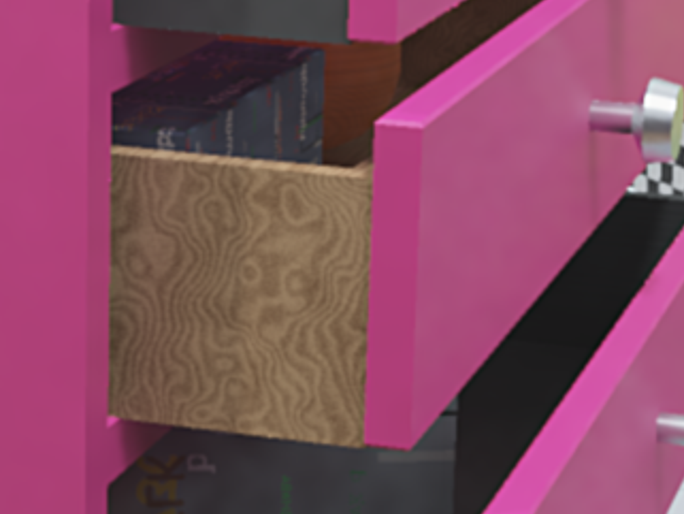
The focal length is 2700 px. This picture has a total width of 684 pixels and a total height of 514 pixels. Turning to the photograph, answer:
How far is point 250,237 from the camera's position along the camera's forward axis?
673mm

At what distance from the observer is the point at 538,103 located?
0.782 m

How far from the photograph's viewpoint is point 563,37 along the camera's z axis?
0.809 metres

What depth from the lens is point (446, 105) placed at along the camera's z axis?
67.4cm

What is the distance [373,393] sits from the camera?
0.671 metres

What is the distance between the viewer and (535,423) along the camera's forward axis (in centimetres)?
101.4
